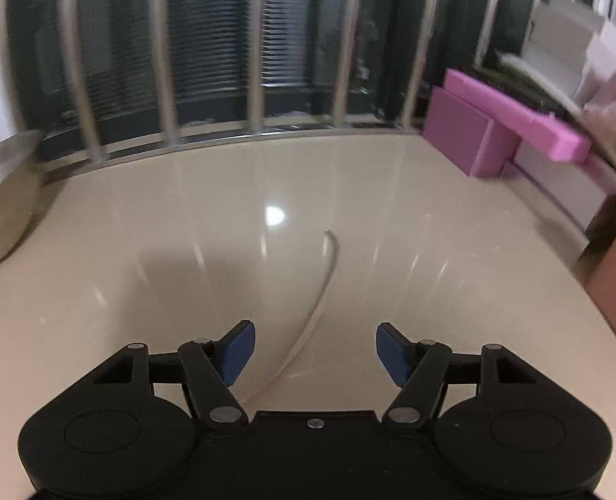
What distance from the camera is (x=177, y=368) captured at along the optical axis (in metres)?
0.082

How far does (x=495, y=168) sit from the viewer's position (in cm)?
37.7

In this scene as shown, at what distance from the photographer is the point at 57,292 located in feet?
0.643

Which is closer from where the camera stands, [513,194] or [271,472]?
[271,472]

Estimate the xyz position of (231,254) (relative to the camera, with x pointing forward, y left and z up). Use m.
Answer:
(0.238, 0.061, -0.004)

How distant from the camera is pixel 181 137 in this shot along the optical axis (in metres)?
0.391

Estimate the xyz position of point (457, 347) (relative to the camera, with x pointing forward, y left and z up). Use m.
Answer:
(0.183, -0.104, -0.068)

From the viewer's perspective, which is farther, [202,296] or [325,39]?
[325,39]

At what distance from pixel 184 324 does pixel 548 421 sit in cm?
20.3

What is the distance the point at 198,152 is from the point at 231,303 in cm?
24.4

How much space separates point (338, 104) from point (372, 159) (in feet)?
0.520

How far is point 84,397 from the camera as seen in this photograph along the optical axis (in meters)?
0.053

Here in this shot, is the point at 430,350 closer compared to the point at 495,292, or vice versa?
the point at 430,350

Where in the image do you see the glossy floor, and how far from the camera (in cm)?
(389,214), 28.4 cm

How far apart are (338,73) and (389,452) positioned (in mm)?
505

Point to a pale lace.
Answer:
[313,321]

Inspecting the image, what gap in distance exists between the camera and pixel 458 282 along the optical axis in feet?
0.738

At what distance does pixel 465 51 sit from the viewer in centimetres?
41.3

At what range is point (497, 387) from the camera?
0.062m
